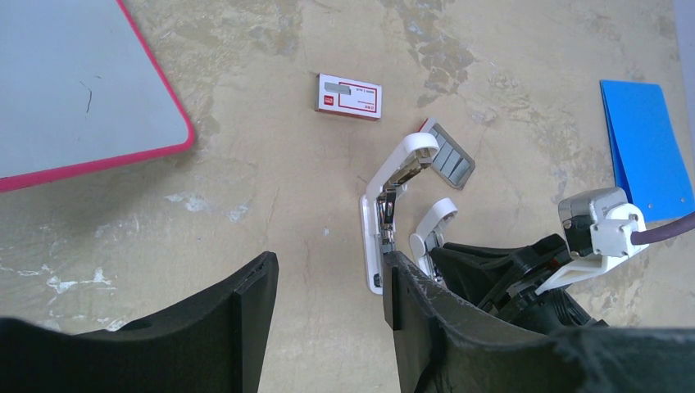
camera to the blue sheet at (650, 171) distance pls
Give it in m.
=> 0.545 m
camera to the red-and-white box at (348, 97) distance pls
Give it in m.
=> 0.360 m
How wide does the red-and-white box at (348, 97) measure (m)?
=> 0.039 m
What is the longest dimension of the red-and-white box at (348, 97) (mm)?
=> 67 mm
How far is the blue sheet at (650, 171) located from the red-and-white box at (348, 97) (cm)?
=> 50.9 cm
